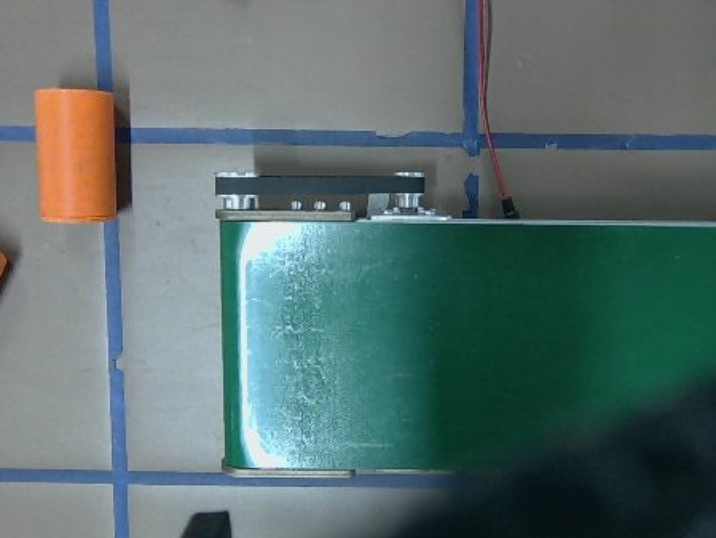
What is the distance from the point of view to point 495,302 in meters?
0.429

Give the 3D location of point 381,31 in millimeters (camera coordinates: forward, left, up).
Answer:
(476, -16, 154)

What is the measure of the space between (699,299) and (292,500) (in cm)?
30.4

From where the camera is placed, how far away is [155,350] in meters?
0.518

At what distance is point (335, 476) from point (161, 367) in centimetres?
14.2

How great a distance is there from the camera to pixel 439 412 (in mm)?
440

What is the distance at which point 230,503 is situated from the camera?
532 millimetres

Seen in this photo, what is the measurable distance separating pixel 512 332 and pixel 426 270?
0.063 meters

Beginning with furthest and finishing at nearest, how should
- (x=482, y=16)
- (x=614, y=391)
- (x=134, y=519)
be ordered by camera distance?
(x=134, y=519) → (x=482, y=16) → (x=614, y=391)

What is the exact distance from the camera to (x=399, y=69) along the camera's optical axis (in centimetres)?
47.9

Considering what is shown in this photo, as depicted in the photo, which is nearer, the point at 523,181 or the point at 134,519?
the point at 523,181

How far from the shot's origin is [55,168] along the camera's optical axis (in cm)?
46.0

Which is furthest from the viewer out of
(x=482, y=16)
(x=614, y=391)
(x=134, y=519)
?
(x=134, y=519)

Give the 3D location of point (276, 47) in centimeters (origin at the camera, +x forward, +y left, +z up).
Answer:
(48.1, 5.3, 14.4)

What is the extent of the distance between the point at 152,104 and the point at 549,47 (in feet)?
0.861

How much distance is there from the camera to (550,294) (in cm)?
42.7

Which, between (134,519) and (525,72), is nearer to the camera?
(525,72)

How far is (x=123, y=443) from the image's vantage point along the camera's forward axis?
53.0 cm

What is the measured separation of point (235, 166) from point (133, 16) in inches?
4.53

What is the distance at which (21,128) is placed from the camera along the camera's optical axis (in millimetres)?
501

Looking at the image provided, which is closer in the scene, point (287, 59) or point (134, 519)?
point (287, 59)

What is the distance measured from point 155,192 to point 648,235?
31.6 centimetres

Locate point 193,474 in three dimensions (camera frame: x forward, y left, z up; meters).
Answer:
(0.530, 0.115, -0.145)
